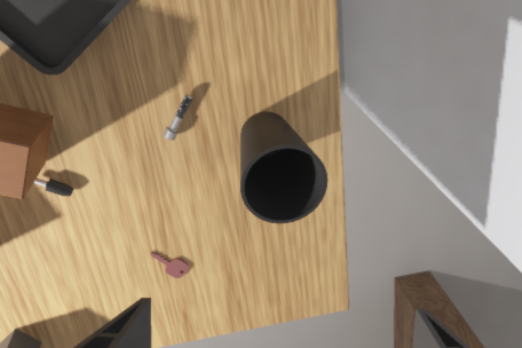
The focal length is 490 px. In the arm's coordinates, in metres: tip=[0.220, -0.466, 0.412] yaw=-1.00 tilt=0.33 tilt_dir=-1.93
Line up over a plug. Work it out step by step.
Plug: at (55, 187)
Going straight down, the gripper lands at: (219, 66)
Error right in the picture ≈ -0.151 m
Error up in the picture ≈ -0.105 m
Picture right, in the arm's axes = (cos(yaw), sin(yaw)) = (cos(-1.00), sin(-1.00)) = (0.540, -0.841)
Picture up, in the arm's axes = (-sin(yaw), cos(yaw)) = (0.841, 0.540)
Move = error right * picture right + error up * picture up = -0.151 * (0.540, -0.841) + (-0.105) * (0.841, 0.540) = (-0.170, 0.070) m
New position = tip + move = (0.220, -0.466) + (-0.170, 0.070) = (0.050, -0.396) m
Length of the move = sqrt((-0.170)^2 + 0.070^2) = 0.184 m
Lined up to begin with (within 0.02 m)? 0.184 >= 0.02, so no
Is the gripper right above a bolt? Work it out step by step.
Bolt: at (178, 119)
Going straight down, the gripper lands at: (219, 66)
Error right in the picture ≈ -0.038 m
Error up in the picture ≈ -0.044 m
Picture right, in the arm's axes = (cos(yaw), sin(yaw)) = (cos(-1.00), sin(-1.00)) = (0.540, -0.841)
Picture up, in the arm's axes = (-sin(yaw), cos(yaw)) = (0.841, 0.540)
Move = error right * picture right + error up * picture up = -0.038 * (0.540, -0.841) + (-0.044) * (0.841, 0.540) = (-0.058, 0.008) m
New position = tip + move = (0.220, -0.466) + (-0.058, 0.008) = (0.162, -0.458) m
Length of the move = sqrt((-0.058)^2 + 0.008^2) = 0.059 m
Lined up (within 0.02 m)? 0.059 >= 0.02, so no
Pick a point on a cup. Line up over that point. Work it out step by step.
Cup: at (279, 172)
Going straight down, the gripper lands at: (219, 66)
Error right in the picture ≈ 0.050 m
Error up in the picture ≈ -0.088 m
Picture right, in the arm's axes = (cos(yaw), sin(yaw)) = (cos(-1.00), sin(-1.00)) = (0.540, -0.841)
Picture up, in the arm's axes = (-sin(yaw), cos(yaw)) = (0.841, 0.540)
Move = error right * picture right + error up * picture up = 0.050 * (0.540, -0.841) + (-0.088) * (0.841, 0.540) = (-0.047, -0.090) m
New position = tip + move = (0.220, -0.466) + (-0.047, -0.090) = (0.173, -0.556) m
Length of the move = sqrt((-0.047)^2 + (-0.090)^2) = 0.102 m
Lined up to begin with (within 0.02 m)? 0.102 >= 0.02, so no
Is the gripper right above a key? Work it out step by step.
Key: at (173, 266)
Going straight down, the gripper lands at: (219, 66)
Error right in the picture ≈ -0.053 m
Error up in the picture ≈ -0.208 m
Picture right, in the arm's axes = (cos(yaw), sin(yaw)) = (cos(-1.00), sin(-1.00)) = (0.540, -0.841)
Picture up, in the arm's axes = (-sin(yaw), cos(yaw)) = (0.841, 0.540)
Move = error right * picture right + error up * picture up = -0.053 * (0.540, -0.841) + (-0.208) * (0.841, 0.540) = (-0.204, -0.068) m
New position = tip + move = (0.220, -0.466) + (-0.204, -0.068) = (0.016, -0.534) m
Length of the move = sqrt((-0.204)^2 + (-0.068)^2) = 0.215 m
Lined up (within 0.02 m)? 0.215 >= 0.02, so no
